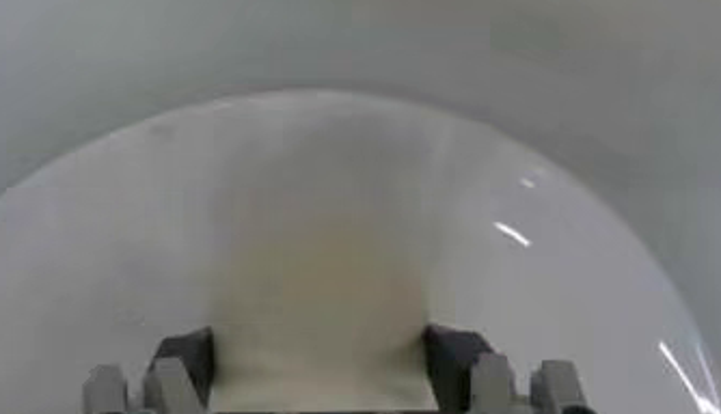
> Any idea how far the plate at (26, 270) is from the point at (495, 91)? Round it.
Approximately 17 centimeters.
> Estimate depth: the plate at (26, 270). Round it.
Approximately 20 centimeters.
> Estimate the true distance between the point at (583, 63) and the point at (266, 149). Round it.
Approximately 13 centimeters.
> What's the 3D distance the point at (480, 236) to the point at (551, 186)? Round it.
Approximately 3 centimeters.
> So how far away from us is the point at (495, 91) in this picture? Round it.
Approximately 26 centimeters.
